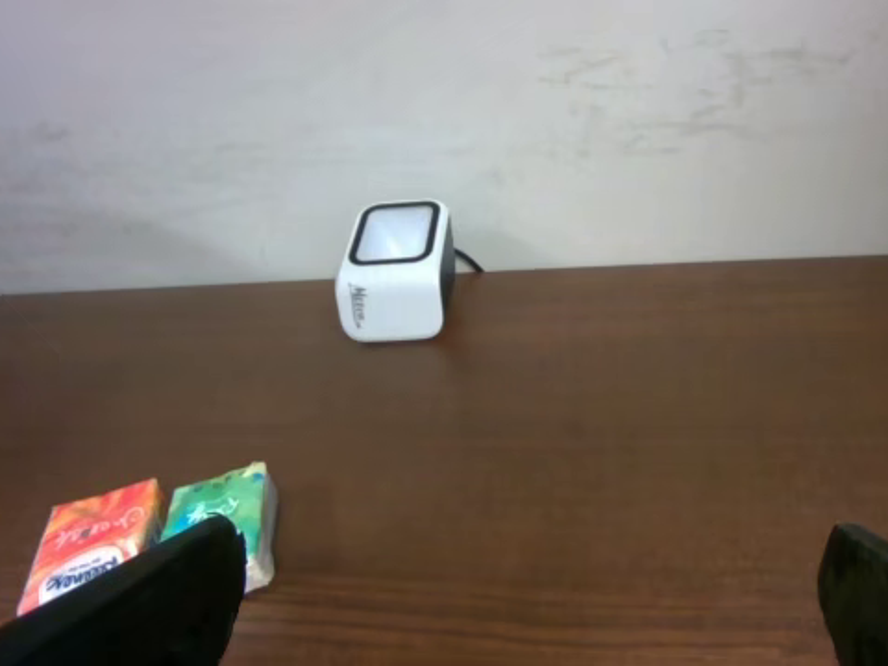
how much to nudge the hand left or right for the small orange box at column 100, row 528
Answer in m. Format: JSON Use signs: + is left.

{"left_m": 0.227}

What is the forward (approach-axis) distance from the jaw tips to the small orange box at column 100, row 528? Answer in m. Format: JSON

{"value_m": 0.169}

